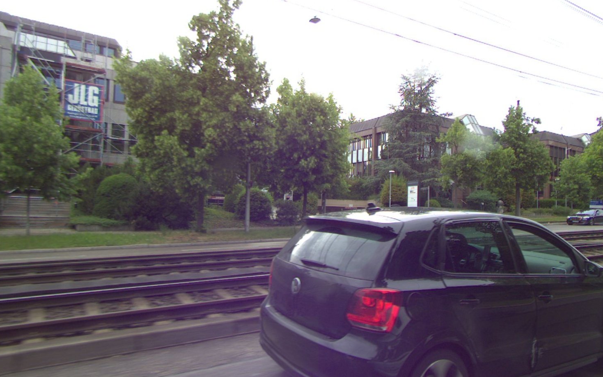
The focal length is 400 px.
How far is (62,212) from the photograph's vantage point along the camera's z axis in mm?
24658

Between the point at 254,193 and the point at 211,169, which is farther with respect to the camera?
the point at 254,193

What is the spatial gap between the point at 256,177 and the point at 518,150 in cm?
2790

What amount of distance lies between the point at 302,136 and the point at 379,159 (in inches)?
883

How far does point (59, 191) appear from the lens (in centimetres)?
1729

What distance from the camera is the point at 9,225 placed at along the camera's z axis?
21.1 meters

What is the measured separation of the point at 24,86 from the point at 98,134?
14.2m

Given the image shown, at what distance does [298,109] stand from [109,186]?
455 inches

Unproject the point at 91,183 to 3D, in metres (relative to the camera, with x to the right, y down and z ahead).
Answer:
(-12.56, -0.29, 23.81)

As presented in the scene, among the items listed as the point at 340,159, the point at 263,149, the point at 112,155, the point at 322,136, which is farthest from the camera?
the point at 112,155

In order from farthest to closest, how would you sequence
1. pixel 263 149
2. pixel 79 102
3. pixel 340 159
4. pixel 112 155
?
pixel 112 155
pixel 79 102
pixel 340 159
pixel 263 149

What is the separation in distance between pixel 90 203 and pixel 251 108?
440 inches

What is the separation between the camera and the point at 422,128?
4339 cm

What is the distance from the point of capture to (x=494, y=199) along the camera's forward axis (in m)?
47.3

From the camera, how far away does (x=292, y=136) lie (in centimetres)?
2247

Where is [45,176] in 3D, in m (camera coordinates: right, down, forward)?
(-10.63, -0.46, 16.43)

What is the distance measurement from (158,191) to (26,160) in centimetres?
722

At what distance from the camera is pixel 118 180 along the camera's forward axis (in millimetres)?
22994

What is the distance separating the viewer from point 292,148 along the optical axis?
75.5 ft

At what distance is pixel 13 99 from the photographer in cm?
1645

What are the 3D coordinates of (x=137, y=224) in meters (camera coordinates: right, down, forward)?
(-9.03, 1.92, 21.92)

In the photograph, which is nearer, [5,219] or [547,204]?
[5,219]

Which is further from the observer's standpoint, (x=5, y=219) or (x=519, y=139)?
(x=519, y=139)
